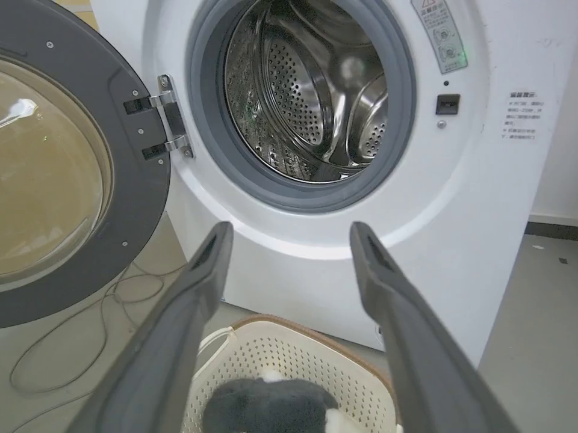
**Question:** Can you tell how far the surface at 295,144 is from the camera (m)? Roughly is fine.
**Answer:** 0.83

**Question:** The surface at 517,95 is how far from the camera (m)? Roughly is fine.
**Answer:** 0.27

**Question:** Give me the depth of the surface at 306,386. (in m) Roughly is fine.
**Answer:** 0.44

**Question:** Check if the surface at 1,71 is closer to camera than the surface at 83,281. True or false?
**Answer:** True

